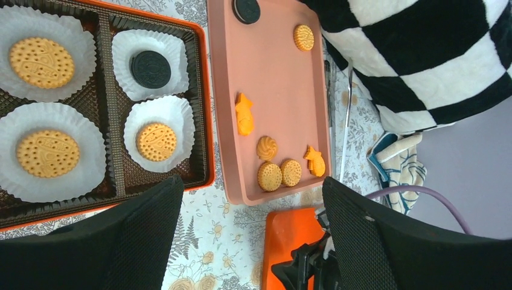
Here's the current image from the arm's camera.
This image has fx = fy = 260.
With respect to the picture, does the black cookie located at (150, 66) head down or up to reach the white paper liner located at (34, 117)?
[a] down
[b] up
a
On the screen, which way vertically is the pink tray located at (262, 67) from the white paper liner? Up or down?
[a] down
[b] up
b
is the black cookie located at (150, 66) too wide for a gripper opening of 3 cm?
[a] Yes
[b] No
a
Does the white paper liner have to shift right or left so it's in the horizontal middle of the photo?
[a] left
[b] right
b
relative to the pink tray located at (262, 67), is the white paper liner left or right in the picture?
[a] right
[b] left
b
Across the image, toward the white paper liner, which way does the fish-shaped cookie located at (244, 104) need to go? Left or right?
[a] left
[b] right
a
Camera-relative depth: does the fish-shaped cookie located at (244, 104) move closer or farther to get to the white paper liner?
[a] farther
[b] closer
b
